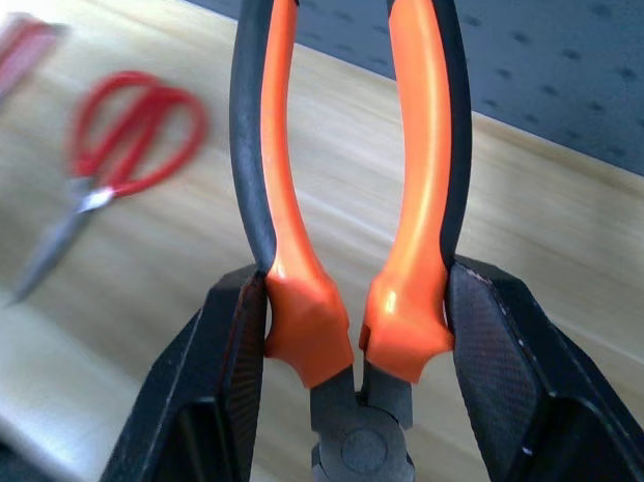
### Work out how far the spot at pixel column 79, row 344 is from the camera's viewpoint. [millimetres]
221 millimetres

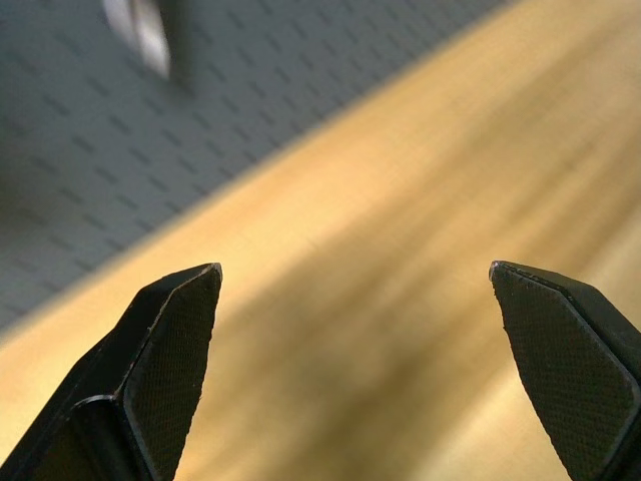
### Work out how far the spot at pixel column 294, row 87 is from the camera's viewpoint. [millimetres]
331 millimetres

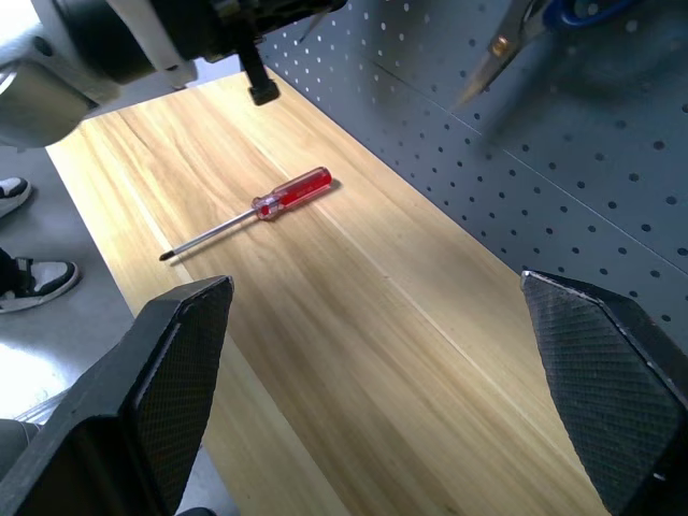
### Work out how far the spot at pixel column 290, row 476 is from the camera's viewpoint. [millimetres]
267 millimetres

